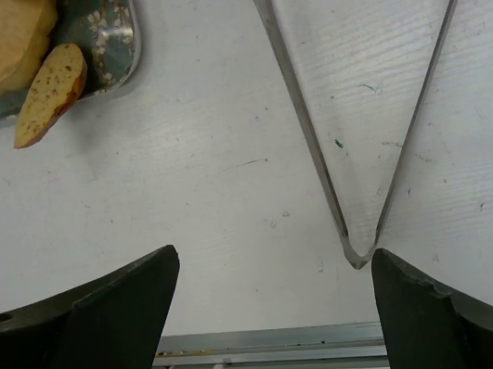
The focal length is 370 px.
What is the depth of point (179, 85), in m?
0.31
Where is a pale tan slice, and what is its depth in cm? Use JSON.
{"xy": [58, 83], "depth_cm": 29.5}
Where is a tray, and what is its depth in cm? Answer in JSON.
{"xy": [96, 19], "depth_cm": 31.2}
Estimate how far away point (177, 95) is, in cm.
31.2
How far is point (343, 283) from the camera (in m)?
0.31
